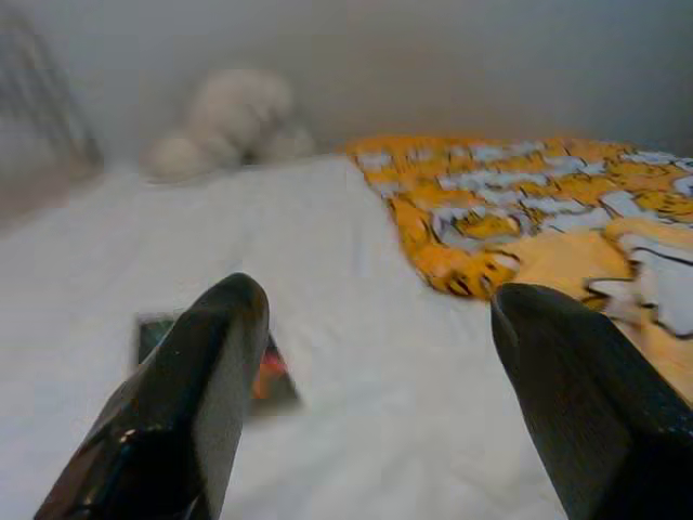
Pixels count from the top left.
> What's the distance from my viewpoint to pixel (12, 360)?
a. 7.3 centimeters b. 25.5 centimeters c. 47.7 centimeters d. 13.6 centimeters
c.
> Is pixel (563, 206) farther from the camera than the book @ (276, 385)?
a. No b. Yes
b.
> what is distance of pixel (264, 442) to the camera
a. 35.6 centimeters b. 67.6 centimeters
a.
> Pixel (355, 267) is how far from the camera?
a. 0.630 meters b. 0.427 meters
a.
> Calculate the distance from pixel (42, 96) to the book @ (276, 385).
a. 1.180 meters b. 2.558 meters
a.
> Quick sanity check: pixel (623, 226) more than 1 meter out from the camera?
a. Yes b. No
b.
